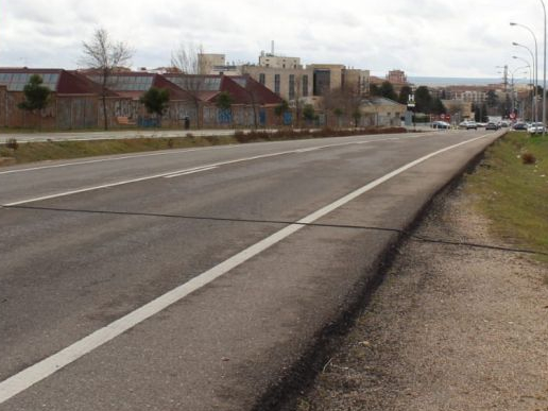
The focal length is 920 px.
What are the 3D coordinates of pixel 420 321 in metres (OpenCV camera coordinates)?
(1.10, 0.87, 6.95)

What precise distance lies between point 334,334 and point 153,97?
63.4 m

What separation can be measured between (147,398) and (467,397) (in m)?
1.79

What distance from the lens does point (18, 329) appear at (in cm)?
654

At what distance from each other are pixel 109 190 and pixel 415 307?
9785 mm

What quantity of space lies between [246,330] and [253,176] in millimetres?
13406

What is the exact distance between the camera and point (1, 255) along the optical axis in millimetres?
9437

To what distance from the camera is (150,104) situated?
68.8m

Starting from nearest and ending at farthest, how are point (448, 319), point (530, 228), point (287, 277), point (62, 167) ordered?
point (448, 319)
point (287, 277)
point (530, 228)
point (62, 167)

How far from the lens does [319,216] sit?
42.2ft

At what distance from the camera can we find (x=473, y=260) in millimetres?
9578

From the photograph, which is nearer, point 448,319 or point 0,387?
point 0,387

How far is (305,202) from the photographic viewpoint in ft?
48.1

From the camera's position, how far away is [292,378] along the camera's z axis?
5.53 m

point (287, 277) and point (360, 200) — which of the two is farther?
point (360, 200)

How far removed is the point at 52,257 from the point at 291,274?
2.47 metres

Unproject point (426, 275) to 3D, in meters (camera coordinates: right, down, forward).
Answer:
(1.45, 0.67, 8.73)

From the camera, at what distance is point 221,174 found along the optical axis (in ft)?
67.0

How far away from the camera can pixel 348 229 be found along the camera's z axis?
11.5 m

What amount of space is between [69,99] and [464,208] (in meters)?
55.9

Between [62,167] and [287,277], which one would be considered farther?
[62,167]

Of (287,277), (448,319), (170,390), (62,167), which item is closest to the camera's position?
(170,390)

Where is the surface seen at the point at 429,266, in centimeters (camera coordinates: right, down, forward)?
(157, 61, 923)
